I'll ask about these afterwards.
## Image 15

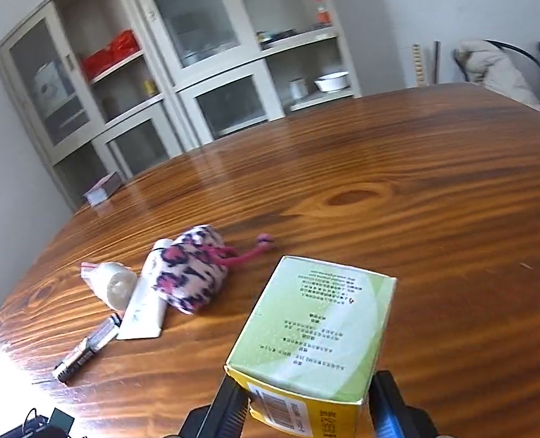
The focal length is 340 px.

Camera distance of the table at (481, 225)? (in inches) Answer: ~8.7 inches.
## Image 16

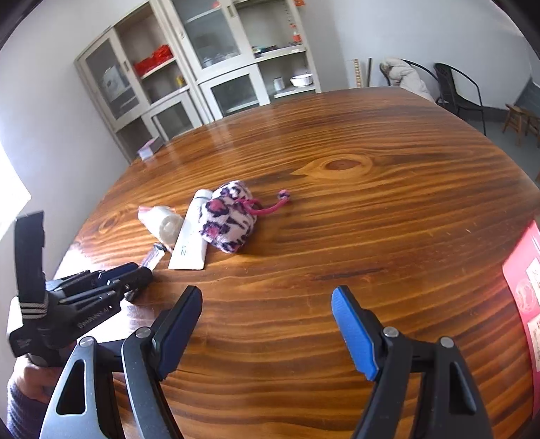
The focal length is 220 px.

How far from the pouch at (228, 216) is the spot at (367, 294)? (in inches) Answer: ~5.1 inches.
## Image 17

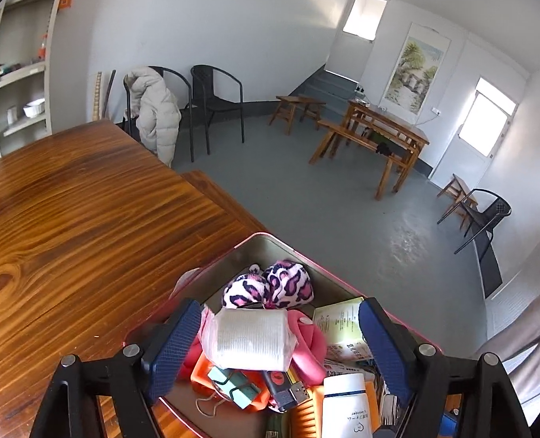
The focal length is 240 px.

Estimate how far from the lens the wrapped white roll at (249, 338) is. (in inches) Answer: ~5.0 inches.
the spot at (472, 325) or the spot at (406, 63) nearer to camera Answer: The spot at (472, 325).
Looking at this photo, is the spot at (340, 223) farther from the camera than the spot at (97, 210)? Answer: Yes.
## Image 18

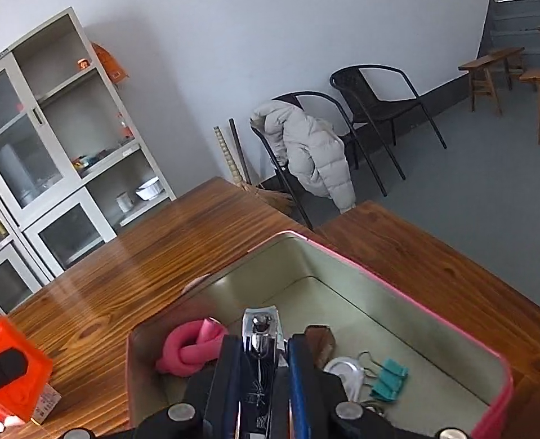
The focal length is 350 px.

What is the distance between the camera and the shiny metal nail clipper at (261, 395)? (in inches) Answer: ~4.0 inches.
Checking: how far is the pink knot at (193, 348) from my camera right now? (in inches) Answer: ~10.8 inches.
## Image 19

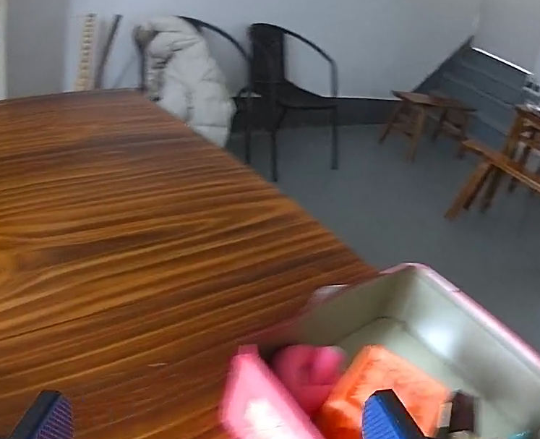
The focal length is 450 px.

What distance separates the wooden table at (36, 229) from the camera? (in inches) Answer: ~14.0 inches.
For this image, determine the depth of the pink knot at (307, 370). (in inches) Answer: ~9.9 inches.
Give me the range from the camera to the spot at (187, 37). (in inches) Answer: ~69.2 inches.
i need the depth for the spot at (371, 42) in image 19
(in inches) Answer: ~122.0 inches.
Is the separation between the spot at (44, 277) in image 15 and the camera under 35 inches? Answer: Yes.
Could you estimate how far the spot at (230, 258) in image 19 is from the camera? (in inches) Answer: ~15.1 inches.
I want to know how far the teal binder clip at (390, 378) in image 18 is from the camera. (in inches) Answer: ~7.5 inches.
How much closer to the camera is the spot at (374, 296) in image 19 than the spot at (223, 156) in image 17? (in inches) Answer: 70.2 inches.
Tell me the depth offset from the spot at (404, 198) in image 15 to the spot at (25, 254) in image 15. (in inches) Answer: ~43.3 inches.
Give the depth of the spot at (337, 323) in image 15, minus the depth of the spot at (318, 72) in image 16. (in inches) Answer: -55.5 inches.
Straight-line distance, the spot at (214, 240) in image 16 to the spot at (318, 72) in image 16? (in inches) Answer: ~74.9 inches.
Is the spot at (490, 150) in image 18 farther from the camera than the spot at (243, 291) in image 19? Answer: Yes.
